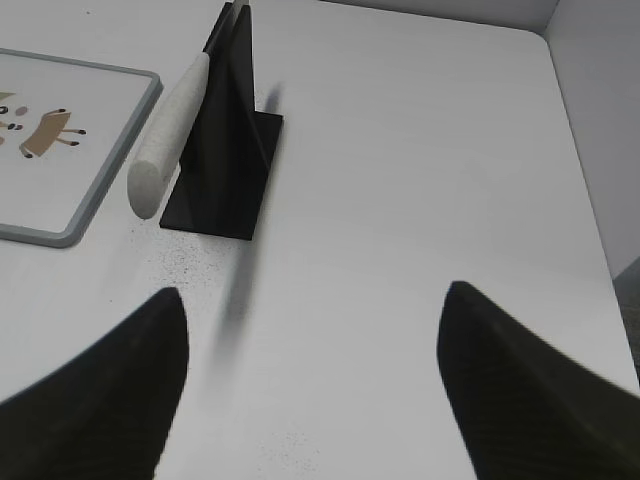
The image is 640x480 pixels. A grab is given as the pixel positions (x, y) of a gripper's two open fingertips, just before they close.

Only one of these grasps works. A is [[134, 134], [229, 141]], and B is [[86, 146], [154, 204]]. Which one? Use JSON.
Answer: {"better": "A", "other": "finger_hits_object"}

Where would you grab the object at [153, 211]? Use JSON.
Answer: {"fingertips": [[136, 126], [236, 131]]}

